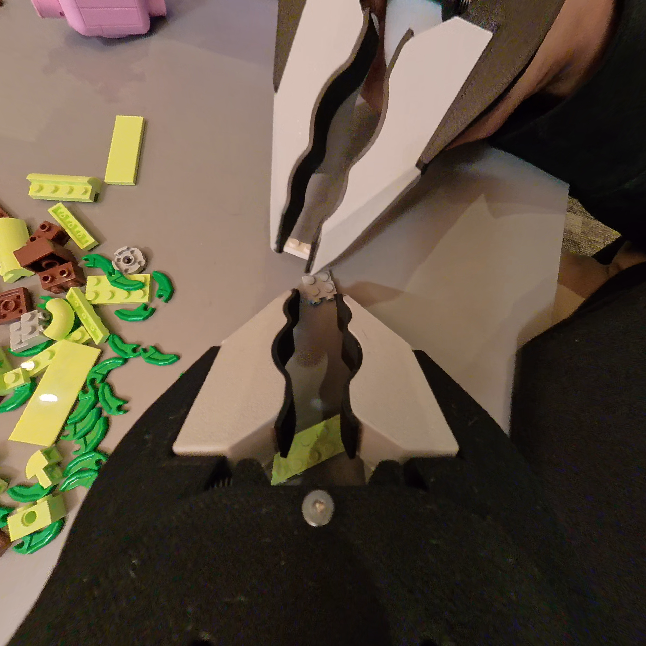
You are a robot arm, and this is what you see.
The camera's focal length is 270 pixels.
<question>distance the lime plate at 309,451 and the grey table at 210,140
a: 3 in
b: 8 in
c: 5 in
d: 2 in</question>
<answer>b</answer>
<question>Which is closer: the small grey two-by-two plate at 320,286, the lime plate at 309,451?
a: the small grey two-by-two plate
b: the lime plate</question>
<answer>b</answer>
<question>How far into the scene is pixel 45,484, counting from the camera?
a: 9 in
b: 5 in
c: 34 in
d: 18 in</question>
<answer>b</answer>
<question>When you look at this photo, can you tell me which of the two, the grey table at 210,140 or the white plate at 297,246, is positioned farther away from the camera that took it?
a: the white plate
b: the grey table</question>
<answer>b</answer>
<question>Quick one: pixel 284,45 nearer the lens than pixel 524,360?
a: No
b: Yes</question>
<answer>b</answer>
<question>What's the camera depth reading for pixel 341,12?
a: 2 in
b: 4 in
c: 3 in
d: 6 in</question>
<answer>b</answer>
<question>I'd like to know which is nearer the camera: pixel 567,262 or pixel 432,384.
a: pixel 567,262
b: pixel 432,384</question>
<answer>b</answer>
